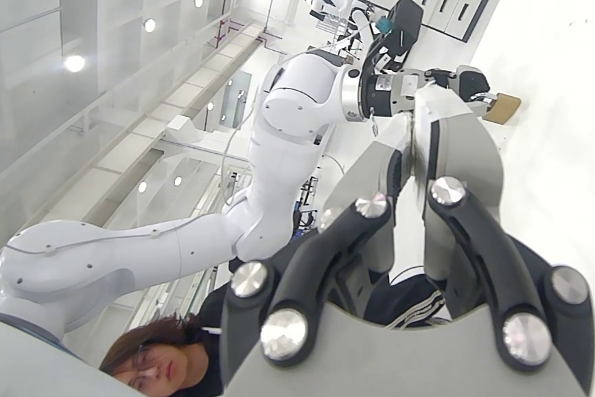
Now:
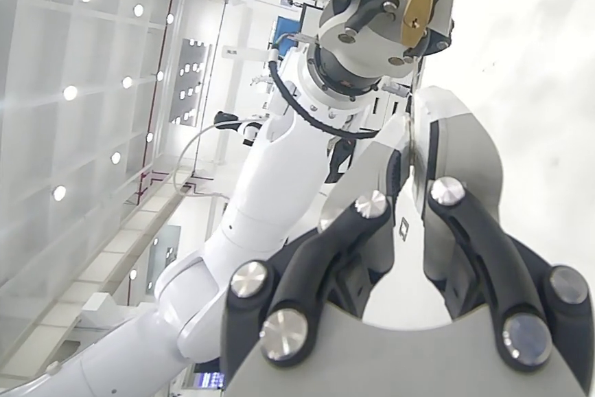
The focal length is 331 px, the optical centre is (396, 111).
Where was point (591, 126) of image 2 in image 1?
out of view
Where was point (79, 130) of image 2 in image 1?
out of view
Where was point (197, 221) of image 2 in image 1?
[265, 73]
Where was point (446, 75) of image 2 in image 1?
[529, 9]
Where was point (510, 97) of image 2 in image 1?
out of view
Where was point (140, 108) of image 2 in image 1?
out of view
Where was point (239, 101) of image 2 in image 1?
out of view
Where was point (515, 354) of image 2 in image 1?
on the gripper
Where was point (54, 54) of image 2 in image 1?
out of view
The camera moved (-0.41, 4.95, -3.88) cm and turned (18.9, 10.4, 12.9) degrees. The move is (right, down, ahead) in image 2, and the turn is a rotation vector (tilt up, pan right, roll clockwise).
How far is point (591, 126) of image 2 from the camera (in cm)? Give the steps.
In image 1: out of view, so can't triangulate
Estimated depth ≈ 27.5 cm
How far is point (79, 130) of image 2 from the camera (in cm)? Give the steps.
In image 1: out of view, so can't triangulate
Estimated depth ≈ 398.8 cm
